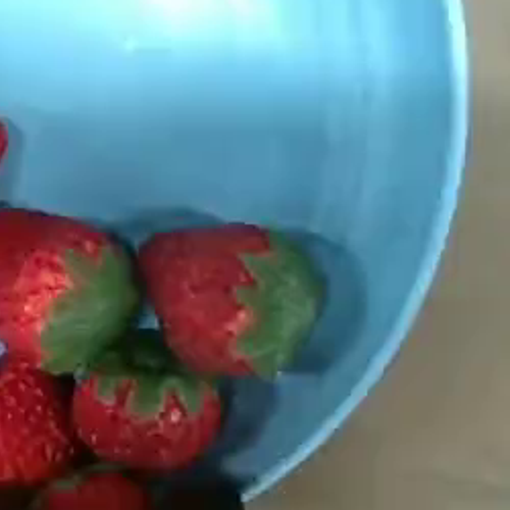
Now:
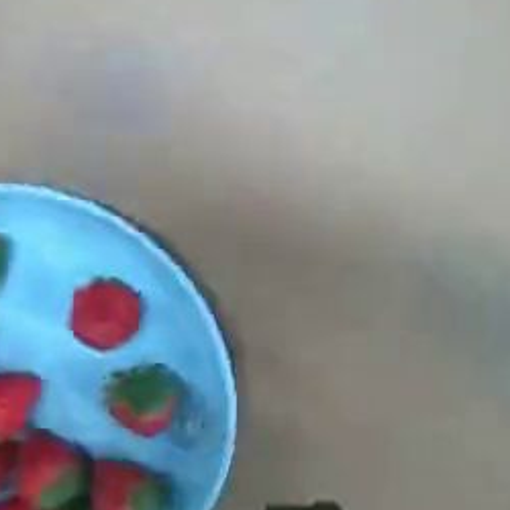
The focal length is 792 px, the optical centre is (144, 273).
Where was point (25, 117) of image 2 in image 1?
out of view
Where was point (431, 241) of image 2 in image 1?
out of view
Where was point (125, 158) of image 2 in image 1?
out of view
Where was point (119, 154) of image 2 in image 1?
out of view
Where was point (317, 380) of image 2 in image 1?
out of view
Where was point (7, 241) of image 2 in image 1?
out of view
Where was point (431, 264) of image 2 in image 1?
out of view
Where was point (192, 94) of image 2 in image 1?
out of view
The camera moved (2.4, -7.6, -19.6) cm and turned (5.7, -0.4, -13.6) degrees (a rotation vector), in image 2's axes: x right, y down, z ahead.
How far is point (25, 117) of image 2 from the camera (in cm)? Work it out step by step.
In image 1: out of view, so can't triangulate
Depth ≈ 35.1 cm
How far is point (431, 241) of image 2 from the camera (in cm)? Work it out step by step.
In image 1: out of view, so can't triangulate
Depth ≈ 33.4 cm
